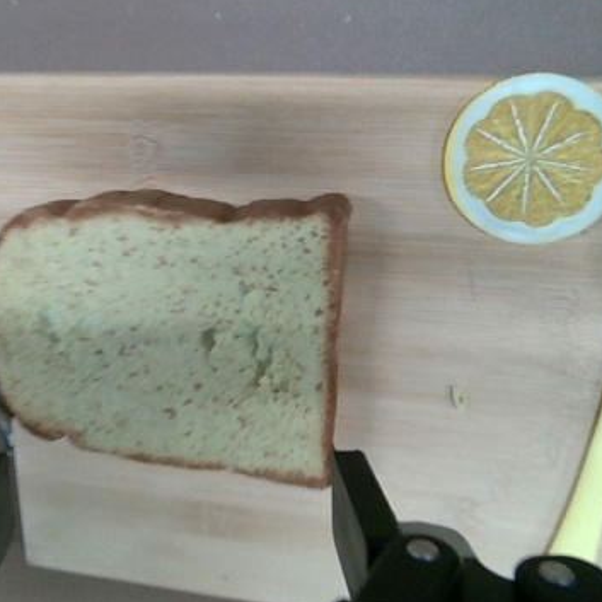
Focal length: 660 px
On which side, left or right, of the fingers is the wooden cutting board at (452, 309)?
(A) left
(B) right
B
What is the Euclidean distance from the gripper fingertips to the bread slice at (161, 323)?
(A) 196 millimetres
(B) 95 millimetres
B
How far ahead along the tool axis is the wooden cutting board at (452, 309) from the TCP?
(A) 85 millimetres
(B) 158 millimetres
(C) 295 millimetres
A
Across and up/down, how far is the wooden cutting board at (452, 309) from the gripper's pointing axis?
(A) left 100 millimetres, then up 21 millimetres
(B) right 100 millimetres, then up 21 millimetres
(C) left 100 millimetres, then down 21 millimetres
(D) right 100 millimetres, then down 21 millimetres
B
